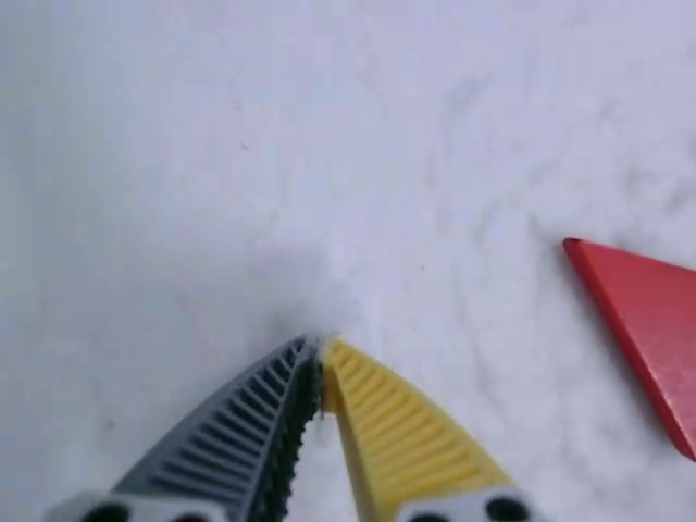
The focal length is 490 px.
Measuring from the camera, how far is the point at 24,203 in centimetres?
13.8

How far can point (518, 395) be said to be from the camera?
0.139 m

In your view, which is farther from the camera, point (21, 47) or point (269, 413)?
point (21, 47)

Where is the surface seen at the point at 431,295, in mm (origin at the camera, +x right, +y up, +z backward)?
(23, -9, -138)

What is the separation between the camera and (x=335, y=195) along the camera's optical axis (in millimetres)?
138

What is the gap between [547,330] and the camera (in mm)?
139

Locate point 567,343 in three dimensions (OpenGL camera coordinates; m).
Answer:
(0.062, -0.022, -0.139)

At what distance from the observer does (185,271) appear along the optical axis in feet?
0.454

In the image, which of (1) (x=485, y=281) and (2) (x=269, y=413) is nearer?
(2) (x=269, y=413)

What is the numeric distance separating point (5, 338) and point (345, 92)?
4.65 inches

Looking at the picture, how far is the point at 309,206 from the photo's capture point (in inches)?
5.43

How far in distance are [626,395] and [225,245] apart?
0.396ft

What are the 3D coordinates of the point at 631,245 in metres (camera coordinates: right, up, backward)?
(0.079, 0.005, -0.138)

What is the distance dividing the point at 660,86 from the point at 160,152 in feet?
0.462

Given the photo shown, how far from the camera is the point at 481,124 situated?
0.137 m

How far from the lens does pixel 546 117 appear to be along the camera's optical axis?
137mm

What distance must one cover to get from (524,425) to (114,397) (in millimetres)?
116

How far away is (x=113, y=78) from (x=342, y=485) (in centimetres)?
13.1

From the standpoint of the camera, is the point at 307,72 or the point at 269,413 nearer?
the point at 269,413

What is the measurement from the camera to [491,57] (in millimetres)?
137

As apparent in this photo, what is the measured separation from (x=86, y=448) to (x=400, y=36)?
0.146 metres
